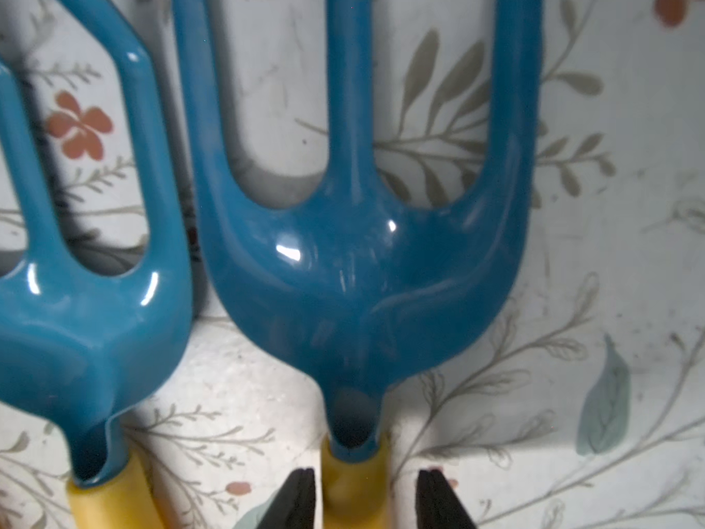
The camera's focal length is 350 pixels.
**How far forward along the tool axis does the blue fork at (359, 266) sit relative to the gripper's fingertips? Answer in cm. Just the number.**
1.4

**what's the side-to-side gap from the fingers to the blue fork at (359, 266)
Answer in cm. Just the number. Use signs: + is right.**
-0.3

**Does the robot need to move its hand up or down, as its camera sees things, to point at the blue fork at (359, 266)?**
up

